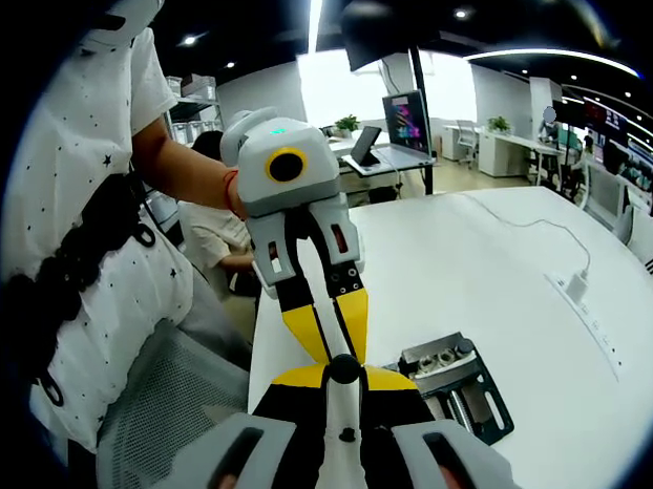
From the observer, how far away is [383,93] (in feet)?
11.128

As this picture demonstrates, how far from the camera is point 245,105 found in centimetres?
340.5

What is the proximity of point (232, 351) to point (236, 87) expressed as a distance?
455.6 centimetres

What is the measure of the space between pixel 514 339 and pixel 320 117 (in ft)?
13.979

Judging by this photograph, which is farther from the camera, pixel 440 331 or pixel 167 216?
pixel 167 216

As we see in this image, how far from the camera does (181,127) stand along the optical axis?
1.453 metres

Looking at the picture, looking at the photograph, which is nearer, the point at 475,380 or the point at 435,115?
the point at 475,380

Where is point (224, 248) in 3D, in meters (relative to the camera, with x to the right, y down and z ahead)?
(-0.416, 0.010, 0.838)

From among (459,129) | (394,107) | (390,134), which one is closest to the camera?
(394,107)

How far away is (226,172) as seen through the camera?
267 millimetres

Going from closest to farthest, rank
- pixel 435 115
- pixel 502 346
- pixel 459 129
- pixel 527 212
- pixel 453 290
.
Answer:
pixel 502 346
pixel 453 290
pixel 527 212
pixel 459 129
pixel 435 115

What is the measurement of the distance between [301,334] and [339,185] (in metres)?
0.116

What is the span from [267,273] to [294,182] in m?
0.067

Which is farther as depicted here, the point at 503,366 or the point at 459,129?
the point at 459,129

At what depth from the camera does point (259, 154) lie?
12.9cm

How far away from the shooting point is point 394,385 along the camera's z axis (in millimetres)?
78

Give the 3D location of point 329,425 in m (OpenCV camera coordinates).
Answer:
(0.000, 0.210, 0.197)

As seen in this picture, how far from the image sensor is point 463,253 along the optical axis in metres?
0.401

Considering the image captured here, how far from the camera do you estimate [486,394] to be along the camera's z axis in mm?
172

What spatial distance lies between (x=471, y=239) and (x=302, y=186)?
0.444 meters

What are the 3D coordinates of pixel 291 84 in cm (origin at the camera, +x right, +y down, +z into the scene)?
(-68.1, -293.7, 327.5)

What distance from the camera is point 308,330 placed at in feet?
0.434

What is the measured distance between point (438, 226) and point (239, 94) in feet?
14.421
